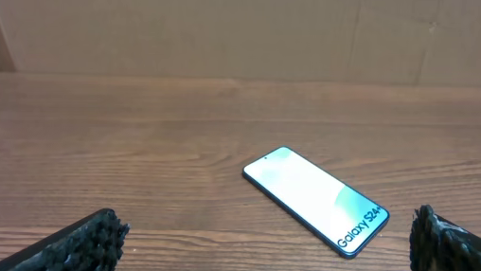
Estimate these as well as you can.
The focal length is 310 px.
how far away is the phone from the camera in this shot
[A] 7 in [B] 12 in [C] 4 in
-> B
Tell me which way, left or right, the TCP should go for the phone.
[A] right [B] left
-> A
